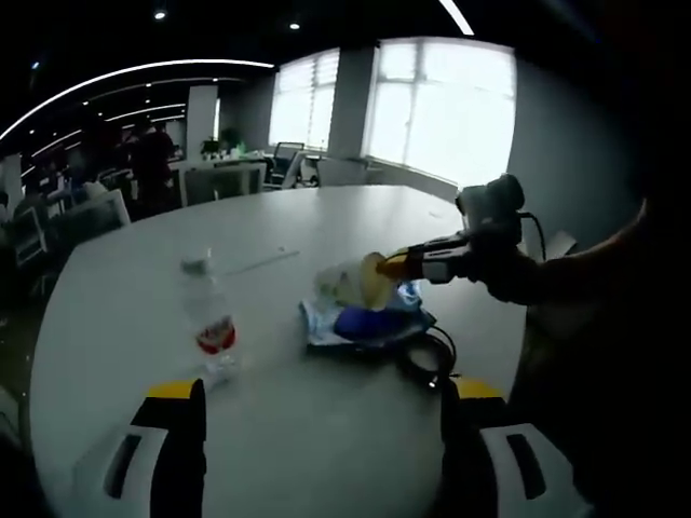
Query: If I'm looking through this camera, how far away is the surface at (220, 225) in centimeters?
Result: around 65.2 centimetres
Query: What depth would a depth sensor at the camera report for the surface at (314, 103) in centimeters?
Result: around 301.4 centimetres
Query: How far do you reckon the surface at (493, 123) is from the surface at (364, 390) in centimeters?
Result: around 247.8 centimetres
